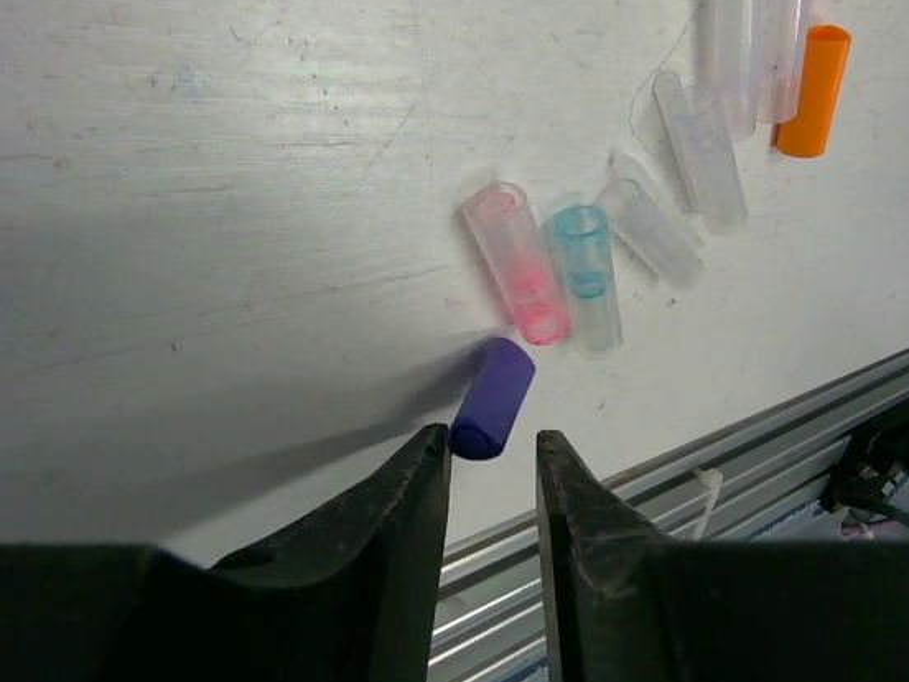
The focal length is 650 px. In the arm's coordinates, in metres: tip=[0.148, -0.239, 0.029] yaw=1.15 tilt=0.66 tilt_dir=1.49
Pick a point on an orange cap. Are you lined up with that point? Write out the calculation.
Orange cap: at (802, 134)
Spot straight below the gripper: (452, 403)
Error right in the picture: about 0.105 m
Error up in the picture: about 0.048 m
Picture right, in the arm's axes = (cos(yaw), sin(yaw)) = (cos(1.15), sin(1.15)) = (0.408, 0.913)
Picture up, in the arm's axes = (-sin(yaw), cos(yaw)) = (-0.913, 0.408)
Move = error right * picture right + error up * picture up = 0.105 * (0.408, 0.913) + 0.048 * (-0.913, 0.408) = (-0.001, 0.115) m
Target = tip + move = (0.148, -0.239) + (-0.001, 0.115) = (0.147, -0.124) m
Distance to move = sqrt((-0.001)^2 + 0.115^2) = 0.115 m
Lined up (within 0.02 m)? 0.115 >= 0.02, so no
